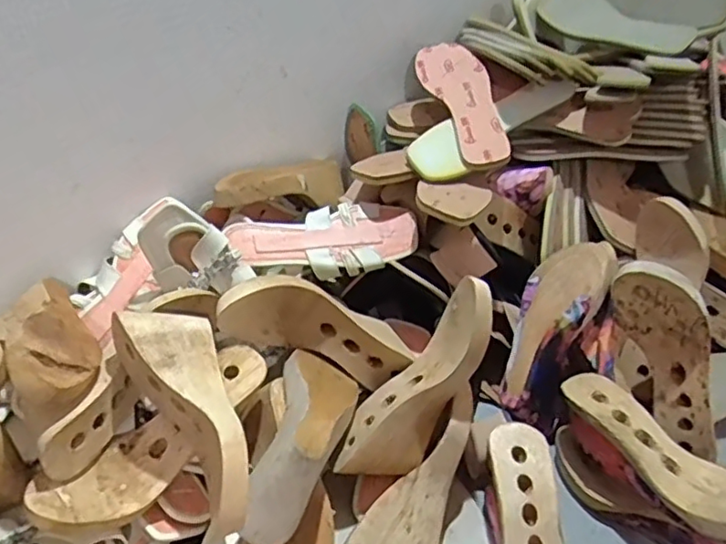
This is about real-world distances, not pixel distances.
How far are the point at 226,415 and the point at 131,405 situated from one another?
0.152 m

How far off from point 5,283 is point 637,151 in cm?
78.5

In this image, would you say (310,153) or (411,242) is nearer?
(411,242)

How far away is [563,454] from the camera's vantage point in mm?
684

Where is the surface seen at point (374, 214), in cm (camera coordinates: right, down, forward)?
(1.4, -6.9, 76.1)

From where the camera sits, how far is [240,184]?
727mm

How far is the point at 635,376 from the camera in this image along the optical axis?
2.451 ft

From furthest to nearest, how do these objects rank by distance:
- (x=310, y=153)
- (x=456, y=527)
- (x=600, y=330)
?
(x=310, y=153), (x=600, y=330), (x=456, y=527)

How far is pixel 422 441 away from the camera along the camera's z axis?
25.00 inches

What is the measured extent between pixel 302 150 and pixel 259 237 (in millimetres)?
169

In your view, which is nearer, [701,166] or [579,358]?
[579,358]

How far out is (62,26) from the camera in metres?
0.601

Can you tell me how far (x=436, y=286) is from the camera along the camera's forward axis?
0.713 metres

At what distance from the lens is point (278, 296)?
0.654m

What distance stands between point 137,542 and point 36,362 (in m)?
0.190

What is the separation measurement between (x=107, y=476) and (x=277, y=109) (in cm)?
46.5

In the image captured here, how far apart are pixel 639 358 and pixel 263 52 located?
572 millimetres

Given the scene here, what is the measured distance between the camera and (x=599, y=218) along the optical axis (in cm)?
79.1

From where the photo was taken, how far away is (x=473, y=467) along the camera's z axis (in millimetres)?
663

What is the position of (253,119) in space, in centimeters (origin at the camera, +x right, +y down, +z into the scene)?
(-13.6, -19.0, 77.5)

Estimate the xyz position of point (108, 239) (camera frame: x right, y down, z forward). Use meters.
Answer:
(-0.296, -0.038, 0.725)

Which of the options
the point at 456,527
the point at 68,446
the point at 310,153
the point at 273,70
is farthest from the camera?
the point at 310,153
